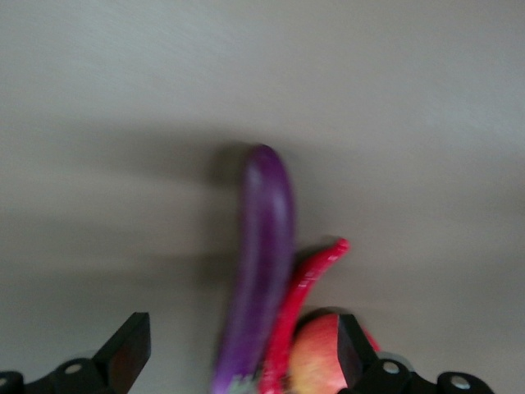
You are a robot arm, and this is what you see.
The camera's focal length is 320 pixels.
How far in front of the tool tip does the red chili pepper at (316, 266) sit along the tool axis, ignoring sideways offset?
About 8.9cm.
How far in front of the tool tip does the purple eggplant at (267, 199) sit along the tool axis, ignoring sideways offset?
About 4.4cm.
Give me the in-plane correction for aiming the gripper at the purple eggplant.
1.1cm right and 6.0cm up to line up with the purple eggplant.
